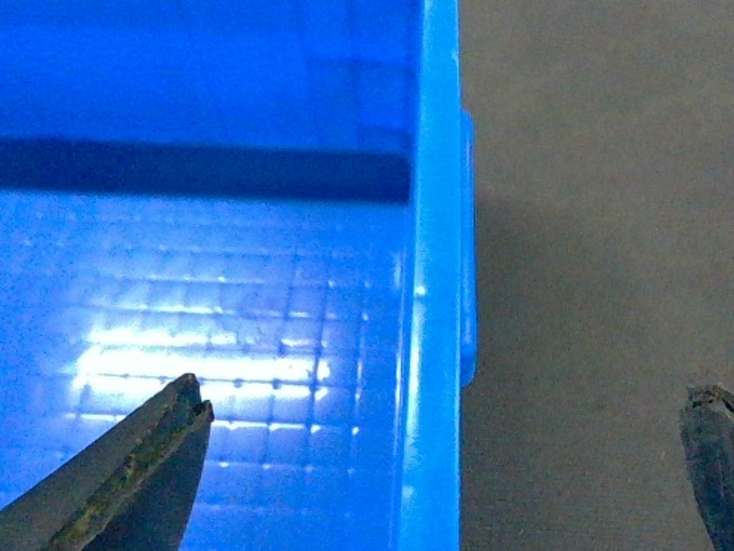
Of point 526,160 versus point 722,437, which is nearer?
point 722,437

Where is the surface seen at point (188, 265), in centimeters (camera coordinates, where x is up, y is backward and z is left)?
(0.6, -37.2, 11.0)

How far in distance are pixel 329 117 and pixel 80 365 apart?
20.8 centimetres

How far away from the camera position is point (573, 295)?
0.36 meters

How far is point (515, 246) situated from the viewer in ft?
1.26

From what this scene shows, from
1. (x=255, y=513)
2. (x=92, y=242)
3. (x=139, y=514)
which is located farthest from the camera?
(x=92, y=242)

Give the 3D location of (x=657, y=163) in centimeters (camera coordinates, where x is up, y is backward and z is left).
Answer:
(8.2, -42.3, -21.4)

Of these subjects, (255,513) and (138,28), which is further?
(138,28)

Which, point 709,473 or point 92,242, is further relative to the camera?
point 92,242

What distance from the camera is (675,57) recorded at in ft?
1.61

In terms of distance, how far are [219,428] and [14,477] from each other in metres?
0.10

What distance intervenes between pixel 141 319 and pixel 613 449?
10.81 inches

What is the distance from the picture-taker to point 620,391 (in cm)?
32.7

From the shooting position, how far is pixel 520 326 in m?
0.35

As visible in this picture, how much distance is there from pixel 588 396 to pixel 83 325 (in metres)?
0.29

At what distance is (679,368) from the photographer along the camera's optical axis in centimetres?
33.4

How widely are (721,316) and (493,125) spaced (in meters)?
0.21

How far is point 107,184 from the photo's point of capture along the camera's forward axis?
1.344 feet

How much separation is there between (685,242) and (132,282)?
0.36m

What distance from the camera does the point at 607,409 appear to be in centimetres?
32.2

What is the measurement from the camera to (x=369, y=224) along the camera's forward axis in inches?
15.04

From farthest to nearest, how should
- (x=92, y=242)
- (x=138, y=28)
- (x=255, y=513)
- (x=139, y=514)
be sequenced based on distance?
(x=92, y=242) → (x=138, y=28) → (x=255, y=513) → (x=139, y=514)

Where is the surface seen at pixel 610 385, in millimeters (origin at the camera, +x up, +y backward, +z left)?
(-62, -329, -138)
